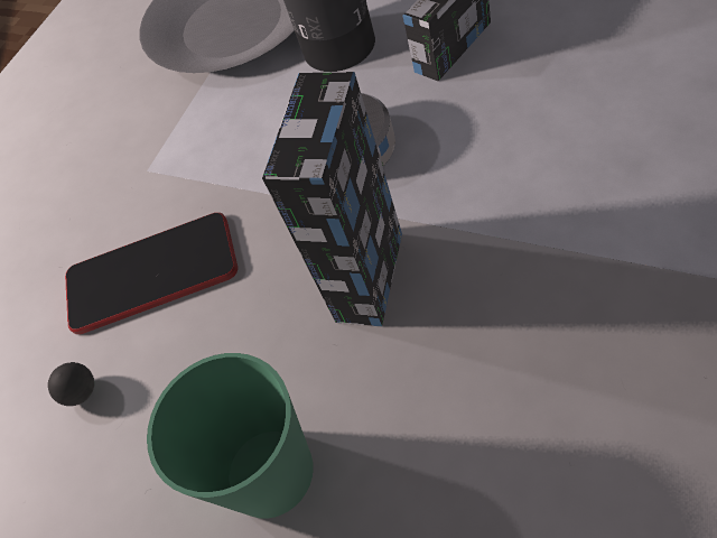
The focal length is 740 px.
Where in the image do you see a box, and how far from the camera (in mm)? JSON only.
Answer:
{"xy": [336, 196], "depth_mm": 450}

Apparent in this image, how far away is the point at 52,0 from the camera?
2140 millimetres

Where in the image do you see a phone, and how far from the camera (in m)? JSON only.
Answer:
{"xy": [149, 272], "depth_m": 0.642}

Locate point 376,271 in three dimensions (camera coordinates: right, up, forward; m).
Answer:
(0.014, -0.002, 0.547)

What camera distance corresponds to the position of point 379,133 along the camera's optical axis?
634 millimetres

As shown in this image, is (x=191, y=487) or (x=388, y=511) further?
(x=388, y=511)

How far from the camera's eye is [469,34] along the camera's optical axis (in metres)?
0.71

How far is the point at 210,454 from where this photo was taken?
0.51 meters

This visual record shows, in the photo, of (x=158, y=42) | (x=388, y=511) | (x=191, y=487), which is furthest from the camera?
(x=158, y=42)

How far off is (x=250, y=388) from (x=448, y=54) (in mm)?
378

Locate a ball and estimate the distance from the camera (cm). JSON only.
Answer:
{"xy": [71, 383], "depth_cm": 56.9}

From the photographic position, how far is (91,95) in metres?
0.81

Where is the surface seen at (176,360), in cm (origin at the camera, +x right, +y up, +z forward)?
(-14.7, -7.3, 59.6)

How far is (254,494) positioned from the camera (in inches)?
17.42

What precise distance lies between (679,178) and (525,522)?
299 mm

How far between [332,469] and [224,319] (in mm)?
161

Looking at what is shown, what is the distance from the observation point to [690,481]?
46.3 centimetres

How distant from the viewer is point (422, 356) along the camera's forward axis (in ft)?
1.80

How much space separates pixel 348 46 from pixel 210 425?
15.68 inches
